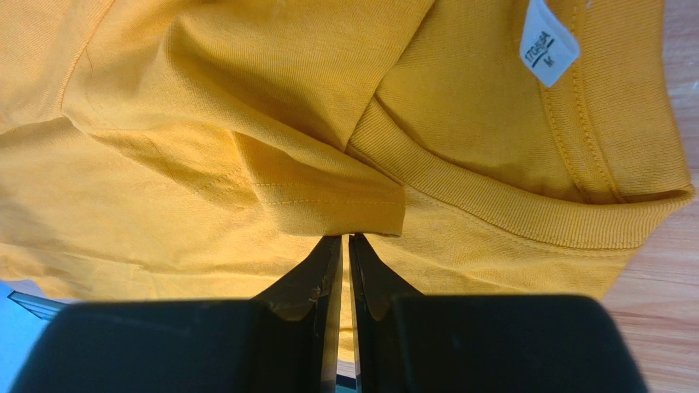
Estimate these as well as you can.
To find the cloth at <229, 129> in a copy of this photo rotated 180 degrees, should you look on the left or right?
Right.
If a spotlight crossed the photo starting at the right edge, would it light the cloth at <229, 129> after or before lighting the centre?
After.
